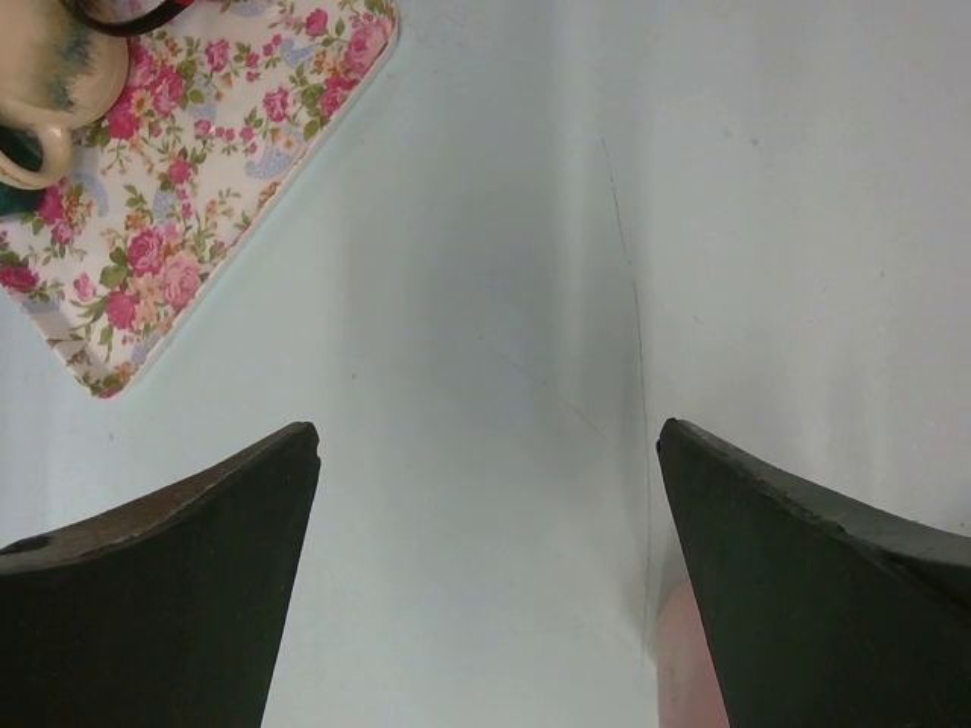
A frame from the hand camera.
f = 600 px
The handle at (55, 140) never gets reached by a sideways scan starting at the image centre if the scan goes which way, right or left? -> Right
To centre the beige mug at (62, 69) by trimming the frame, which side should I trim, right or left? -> Right
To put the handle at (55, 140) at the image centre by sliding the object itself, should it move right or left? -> Right
